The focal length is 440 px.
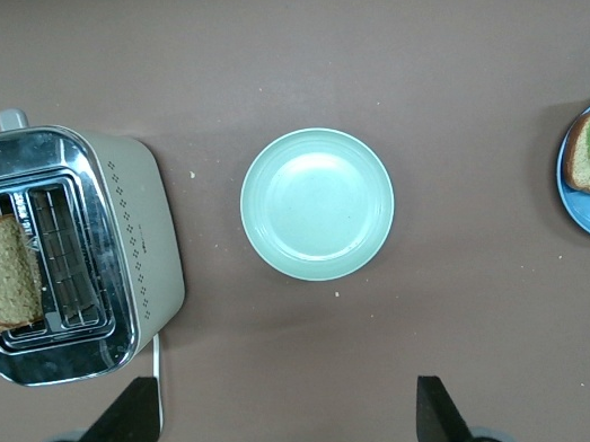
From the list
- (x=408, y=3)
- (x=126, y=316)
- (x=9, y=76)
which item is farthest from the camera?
(x=9, y=76)

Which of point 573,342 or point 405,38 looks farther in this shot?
point 573,342

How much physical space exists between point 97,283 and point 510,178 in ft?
1.69

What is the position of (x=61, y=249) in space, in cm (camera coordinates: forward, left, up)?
(44.9, 23.4, -2.9)

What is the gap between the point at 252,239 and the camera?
1.898ft

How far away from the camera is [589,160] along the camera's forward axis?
1.735 feet

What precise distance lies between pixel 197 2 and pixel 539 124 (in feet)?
1.56

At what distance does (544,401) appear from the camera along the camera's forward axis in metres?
0.61

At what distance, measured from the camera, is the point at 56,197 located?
0.45 meters

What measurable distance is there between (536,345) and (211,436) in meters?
0.48

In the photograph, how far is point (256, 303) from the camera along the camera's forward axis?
61.2cm

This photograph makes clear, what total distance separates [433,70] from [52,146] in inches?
17.76

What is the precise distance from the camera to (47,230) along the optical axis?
437 millimetres

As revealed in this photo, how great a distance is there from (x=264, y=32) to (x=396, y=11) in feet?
0.57

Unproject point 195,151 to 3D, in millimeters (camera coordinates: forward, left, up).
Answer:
(590, 132, 93)

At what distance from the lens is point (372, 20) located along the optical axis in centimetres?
55.9

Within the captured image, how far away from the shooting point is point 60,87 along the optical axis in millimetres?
589

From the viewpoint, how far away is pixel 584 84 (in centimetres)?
55.6

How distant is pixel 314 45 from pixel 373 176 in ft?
0.61

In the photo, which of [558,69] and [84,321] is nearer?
[84,321]

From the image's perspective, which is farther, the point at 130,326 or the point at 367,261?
the point at 367,261

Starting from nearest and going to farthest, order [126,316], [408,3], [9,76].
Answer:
[126,316] < [408,3] < [9,76]

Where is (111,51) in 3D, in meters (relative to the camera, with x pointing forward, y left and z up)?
(0.580, 0.240, 0.222)
